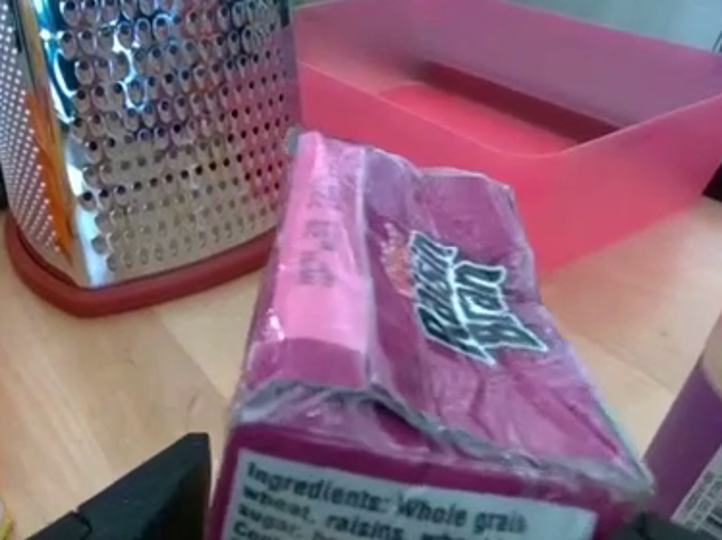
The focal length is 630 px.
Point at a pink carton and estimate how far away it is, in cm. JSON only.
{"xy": [425, 417], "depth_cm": 6.5}
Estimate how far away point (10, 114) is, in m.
0.244
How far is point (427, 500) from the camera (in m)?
0.064
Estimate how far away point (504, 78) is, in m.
0.421
